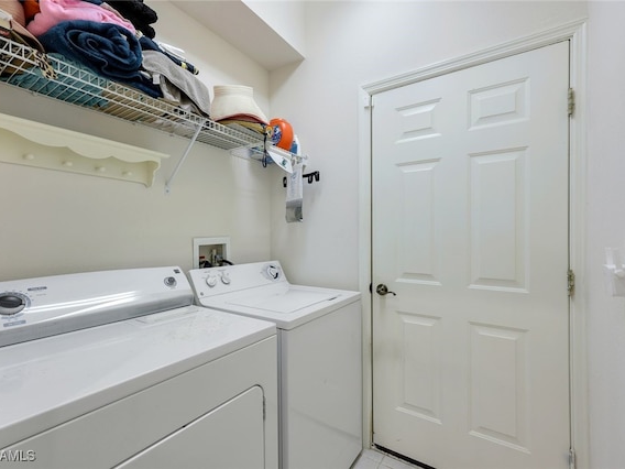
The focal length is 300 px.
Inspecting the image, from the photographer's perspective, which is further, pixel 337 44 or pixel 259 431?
pixel 337 44

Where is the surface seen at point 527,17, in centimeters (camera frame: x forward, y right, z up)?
(146, 104, 105)

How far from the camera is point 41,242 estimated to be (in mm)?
1162

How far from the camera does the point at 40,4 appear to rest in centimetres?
92

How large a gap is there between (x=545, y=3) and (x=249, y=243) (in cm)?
204

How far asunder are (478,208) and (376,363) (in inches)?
43.1

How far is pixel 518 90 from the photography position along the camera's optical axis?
148 cm

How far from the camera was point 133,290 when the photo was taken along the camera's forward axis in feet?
4.17

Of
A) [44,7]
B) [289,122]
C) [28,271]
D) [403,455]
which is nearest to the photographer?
[44,7]

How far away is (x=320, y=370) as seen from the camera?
144 centimetres

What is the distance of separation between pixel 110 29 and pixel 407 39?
154cm

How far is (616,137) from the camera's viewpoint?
3.17 ft

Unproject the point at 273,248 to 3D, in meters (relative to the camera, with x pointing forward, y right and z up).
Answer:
(2.28, -0.30, -0.10)

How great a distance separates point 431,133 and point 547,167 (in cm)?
57

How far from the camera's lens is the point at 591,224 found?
4.20ft

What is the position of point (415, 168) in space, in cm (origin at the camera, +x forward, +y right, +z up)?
(174, 60, 38)

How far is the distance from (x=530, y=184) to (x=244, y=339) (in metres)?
1.48

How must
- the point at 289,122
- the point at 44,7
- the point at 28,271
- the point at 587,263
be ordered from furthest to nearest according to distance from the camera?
the point at 289,122, the point at 587,263, the point at 28,271, the point at 44,7

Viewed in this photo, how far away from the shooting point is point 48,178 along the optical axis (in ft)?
3.90

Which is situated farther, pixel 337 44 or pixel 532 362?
pixel 337 44

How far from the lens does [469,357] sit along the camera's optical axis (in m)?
1.61

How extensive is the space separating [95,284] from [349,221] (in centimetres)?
138

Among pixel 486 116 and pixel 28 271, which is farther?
pixel 486 116
